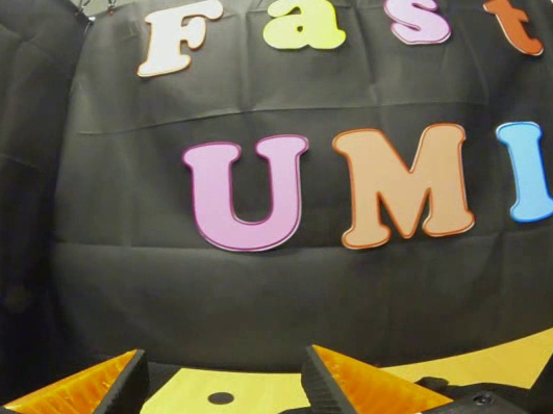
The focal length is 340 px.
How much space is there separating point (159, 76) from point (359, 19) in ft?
2.01

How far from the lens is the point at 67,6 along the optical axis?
29.30 inches

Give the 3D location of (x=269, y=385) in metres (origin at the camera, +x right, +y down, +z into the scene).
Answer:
(0.001, 0.451, 0.636)

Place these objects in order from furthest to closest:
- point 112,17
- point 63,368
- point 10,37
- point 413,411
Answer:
point 112,17
point 63,368
point 10,37
point 413,411

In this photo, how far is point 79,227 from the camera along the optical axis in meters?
0.80

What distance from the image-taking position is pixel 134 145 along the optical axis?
32.62 inches

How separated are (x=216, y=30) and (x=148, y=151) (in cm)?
45.8

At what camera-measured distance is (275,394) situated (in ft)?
1.93

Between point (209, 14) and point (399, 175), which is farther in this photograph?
point (209, 14)

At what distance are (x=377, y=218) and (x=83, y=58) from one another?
1080 mm

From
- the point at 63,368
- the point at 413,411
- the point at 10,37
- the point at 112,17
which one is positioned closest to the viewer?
the point at 413,411

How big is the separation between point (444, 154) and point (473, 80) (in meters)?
0.28

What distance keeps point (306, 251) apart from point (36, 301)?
719 mm

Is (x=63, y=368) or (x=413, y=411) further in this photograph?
(x=63, y=368)

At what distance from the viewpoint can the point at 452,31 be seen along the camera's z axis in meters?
0.73

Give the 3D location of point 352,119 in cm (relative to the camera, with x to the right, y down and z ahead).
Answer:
(18.6, -23.3, 74.7)

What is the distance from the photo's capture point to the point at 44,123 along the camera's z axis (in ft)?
2.39

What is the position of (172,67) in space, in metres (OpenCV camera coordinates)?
(-0.289, -0.462, 0.839)

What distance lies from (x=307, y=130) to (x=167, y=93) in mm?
413

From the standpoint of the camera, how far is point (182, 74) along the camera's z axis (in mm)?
830

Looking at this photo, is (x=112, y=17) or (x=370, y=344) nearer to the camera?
(x=370, y=344)

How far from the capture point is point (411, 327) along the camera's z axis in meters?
0.69

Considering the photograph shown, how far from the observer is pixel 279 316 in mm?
724
